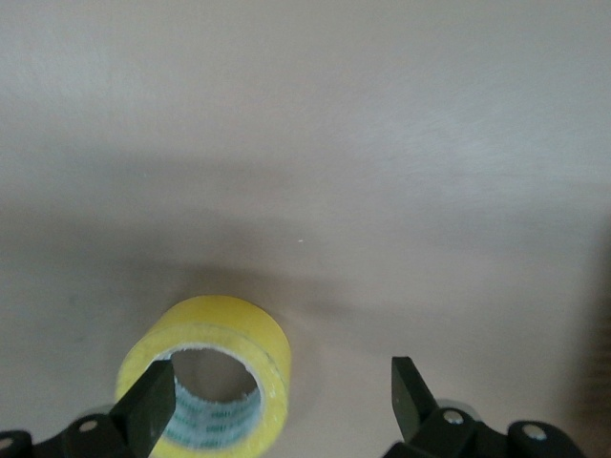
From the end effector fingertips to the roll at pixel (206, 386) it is 16 cm.
